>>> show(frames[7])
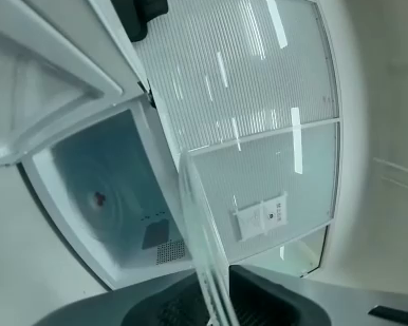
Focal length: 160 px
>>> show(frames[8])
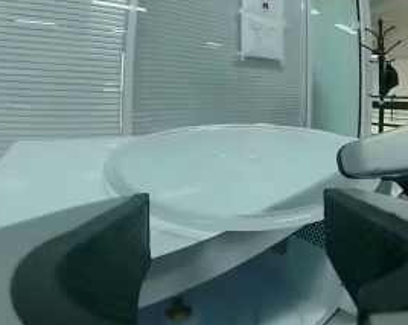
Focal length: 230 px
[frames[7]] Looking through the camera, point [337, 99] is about 110.2 cm away.
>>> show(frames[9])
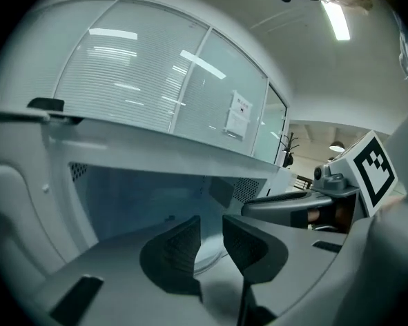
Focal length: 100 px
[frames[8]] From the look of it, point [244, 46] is 95.7 cm from the camera.
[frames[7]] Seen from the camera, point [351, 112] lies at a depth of 117.5 cm.
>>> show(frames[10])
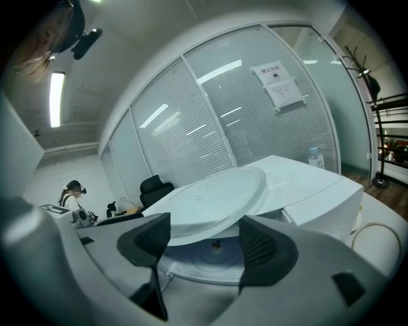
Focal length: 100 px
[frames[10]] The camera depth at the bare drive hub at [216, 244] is 28.5 cm.
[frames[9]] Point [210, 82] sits 82.3 cm from the camera.
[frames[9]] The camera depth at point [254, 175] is 16.1 cm.
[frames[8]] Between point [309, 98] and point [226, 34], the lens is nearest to point [226, 34].
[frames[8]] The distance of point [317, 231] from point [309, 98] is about 120.8 cm.
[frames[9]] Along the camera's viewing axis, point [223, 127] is 100.5 cm out.
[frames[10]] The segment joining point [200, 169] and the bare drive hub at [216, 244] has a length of 72.1 cm.
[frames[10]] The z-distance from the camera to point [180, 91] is 84.4 cm.
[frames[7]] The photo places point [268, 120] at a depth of 104.0 cm.
